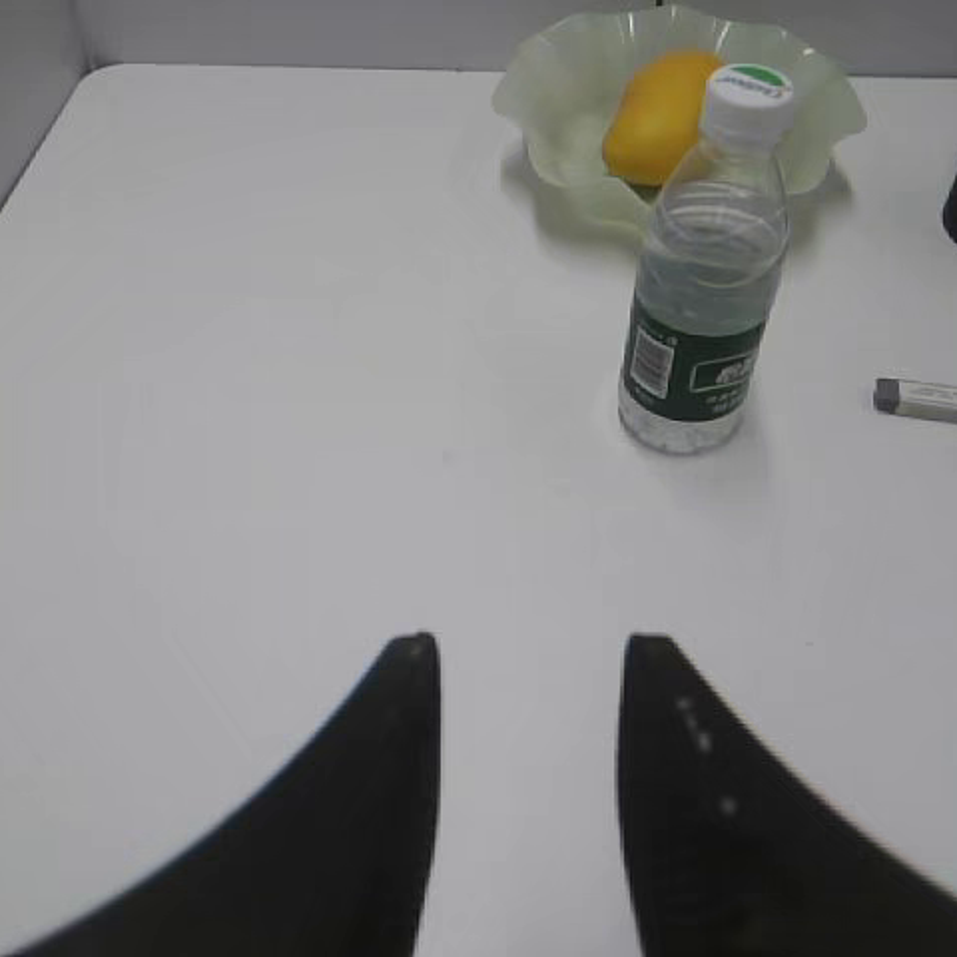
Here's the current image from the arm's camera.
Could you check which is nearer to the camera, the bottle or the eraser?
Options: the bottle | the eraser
the bottle
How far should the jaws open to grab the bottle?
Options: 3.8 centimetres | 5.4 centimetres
5.4 centimetres
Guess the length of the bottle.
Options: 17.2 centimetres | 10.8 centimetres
17.2 centimetres
